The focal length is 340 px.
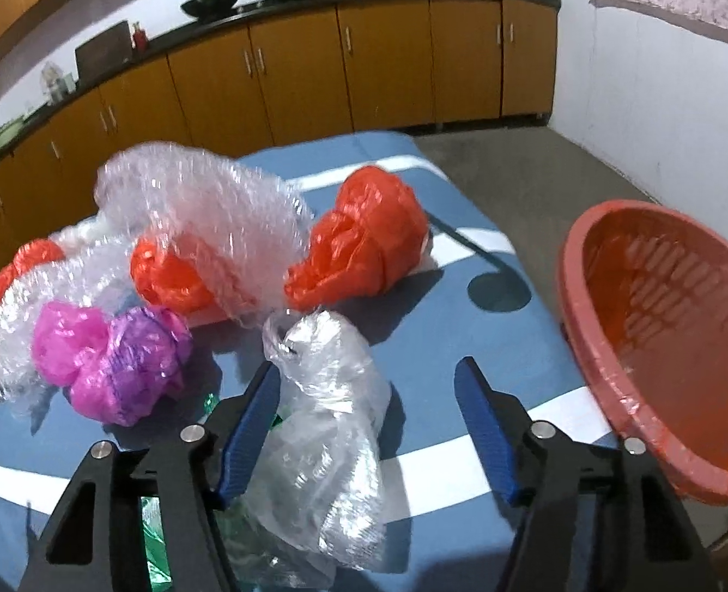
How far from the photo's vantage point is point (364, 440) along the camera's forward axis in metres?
0.089

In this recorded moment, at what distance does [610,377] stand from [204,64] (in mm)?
1591

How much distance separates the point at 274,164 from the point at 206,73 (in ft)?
4.054

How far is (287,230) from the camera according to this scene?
0.179m

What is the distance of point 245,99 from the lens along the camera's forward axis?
4.013ft

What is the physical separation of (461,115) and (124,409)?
177.1 centimetres

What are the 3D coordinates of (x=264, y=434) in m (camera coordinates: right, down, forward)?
(-0.029, 0.041, 0.090)

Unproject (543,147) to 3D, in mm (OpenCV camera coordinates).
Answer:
(890, -728, 1382)

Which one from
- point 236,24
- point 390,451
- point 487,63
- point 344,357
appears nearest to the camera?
point 344,357

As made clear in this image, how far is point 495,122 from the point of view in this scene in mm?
1606

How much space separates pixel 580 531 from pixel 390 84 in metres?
1.615

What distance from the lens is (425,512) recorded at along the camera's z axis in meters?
0.111

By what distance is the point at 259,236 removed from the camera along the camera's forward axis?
15.2 centimetres

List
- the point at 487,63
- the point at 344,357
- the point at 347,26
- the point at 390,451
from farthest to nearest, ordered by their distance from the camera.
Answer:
the point at 487,63 > the point at 347,26 > the point at 390,451 > the point at 344,357

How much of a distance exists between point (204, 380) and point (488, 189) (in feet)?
4.006

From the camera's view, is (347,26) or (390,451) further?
(347,26)

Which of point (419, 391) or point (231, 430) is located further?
point (419, 391)

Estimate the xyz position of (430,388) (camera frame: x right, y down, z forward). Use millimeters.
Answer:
(31, 43, 150)

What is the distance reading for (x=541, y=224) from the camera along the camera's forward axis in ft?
3.262

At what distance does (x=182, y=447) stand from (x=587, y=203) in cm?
138.6

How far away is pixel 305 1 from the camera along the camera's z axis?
96.3 cm

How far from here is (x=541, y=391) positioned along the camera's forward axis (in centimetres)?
13.6

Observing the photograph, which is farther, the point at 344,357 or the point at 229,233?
the point at 229,233
